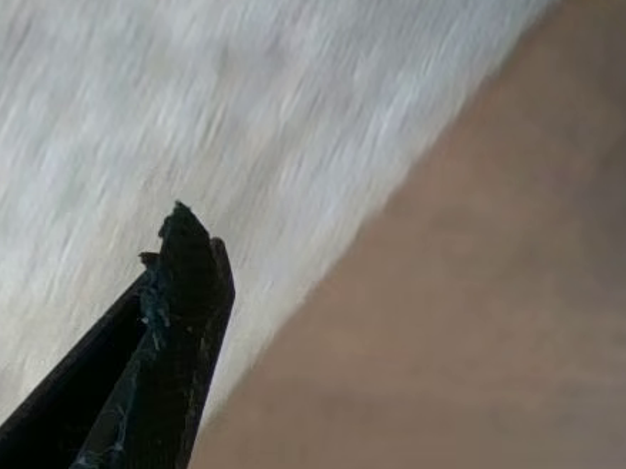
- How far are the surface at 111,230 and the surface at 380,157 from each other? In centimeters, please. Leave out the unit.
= 11.1
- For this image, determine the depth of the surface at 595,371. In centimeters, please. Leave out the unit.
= 62.3
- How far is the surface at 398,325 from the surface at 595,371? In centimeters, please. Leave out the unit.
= 21.2
